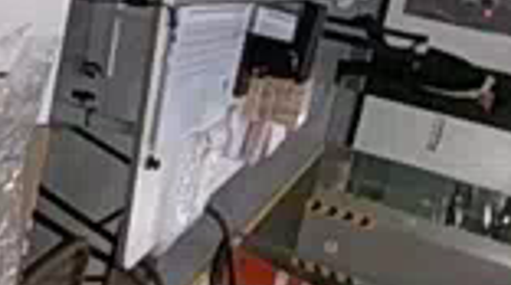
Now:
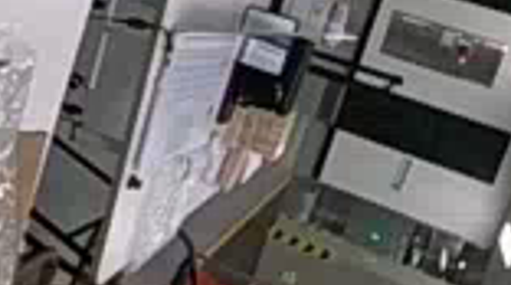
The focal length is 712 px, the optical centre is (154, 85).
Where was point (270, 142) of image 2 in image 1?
[291, 111]
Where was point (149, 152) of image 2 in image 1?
[164, 131]
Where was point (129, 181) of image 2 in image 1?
[147, 162]
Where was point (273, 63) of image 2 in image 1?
[285, 31]
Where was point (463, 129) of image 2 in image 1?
[494, 83]
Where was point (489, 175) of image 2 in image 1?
out of view
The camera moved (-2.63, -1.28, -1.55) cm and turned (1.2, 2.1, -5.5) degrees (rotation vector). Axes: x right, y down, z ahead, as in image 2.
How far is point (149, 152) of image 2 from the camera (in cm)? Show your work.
In image 1: (164, 131)
Lens distortion: small
Corrected for the turn = (164, 131) rotated by (-1.2, -2.1, 5.5) degrees = (133, 145)
Parallax in x = 133 − 149 = -16 px
Pixels from centre = 133 − 154 = -21 px
Depth = (focal length × move right − pixels from centre × move ahead) ÷ parallax = (712 × (-2.63) − (-21) × (-1.55)) ÷ (-16) = (-1872.56 − 32.55) ÷ (-16) = -1905.11 ÷ (-16) = 119.1 cm
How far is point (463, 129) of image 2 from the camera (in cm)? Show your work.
In image 1: (494, 83)
Lens distortion: small
Corrected for the turn = (494, 83) rotated by (-1.2, -2.1, 5.5) degrees = (461, 129)
Parallax in x = 461 − 463 = -2 px, too small to triangulate
Depth ≈ 895.5 cm
